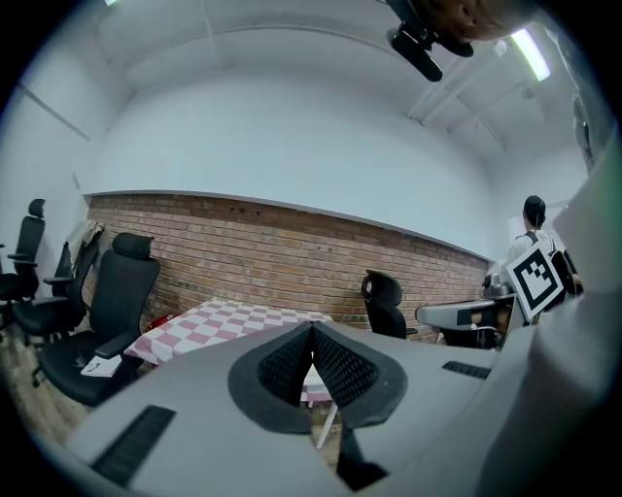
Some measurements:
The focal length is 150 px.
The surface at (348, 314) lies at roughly 99.9 cm from the camera.
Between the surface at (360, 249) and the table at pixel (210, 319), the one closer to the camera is the table at pixel (210, 319).
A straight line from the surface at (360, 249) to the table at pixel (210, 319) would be 101.1 cm long.
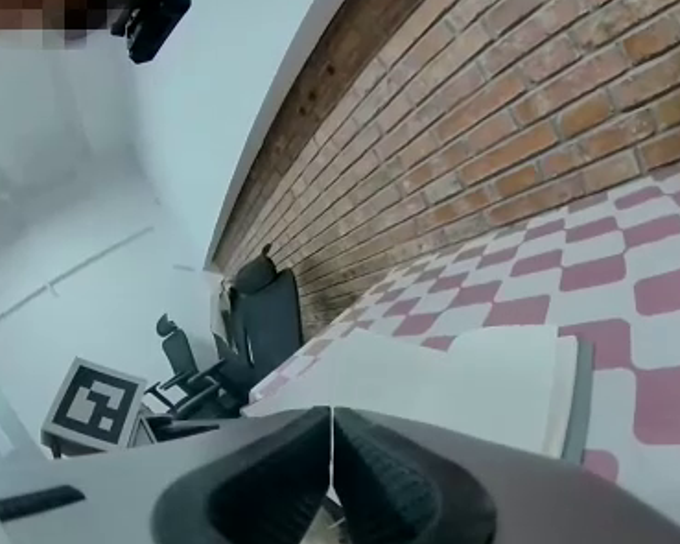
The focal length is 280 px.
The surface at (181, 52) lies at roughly 92.7 cm from the camera.
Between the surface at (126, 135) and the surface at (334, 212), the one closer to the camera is the surface at (334, 212).
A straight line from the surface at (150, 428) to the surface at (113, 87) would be 298.9 cm long.
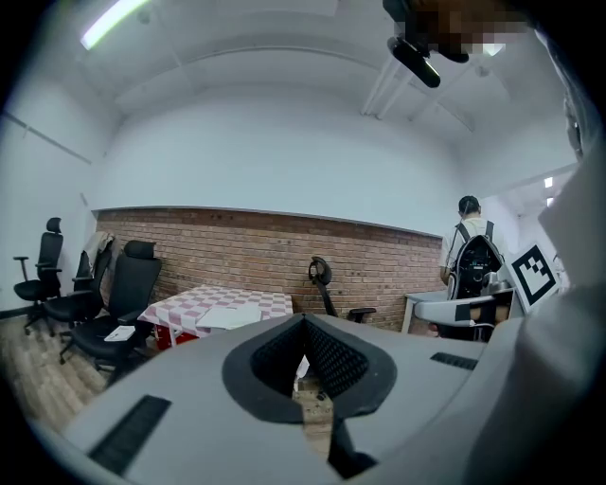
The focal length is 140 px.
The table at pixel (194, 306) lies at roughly 67.0 cm from the camera.
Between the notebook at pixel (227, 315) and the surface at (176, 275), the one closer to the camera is the notebook at pixel (227, 315).
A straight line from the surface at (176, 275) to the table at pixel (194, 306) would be 71.9 cm long.
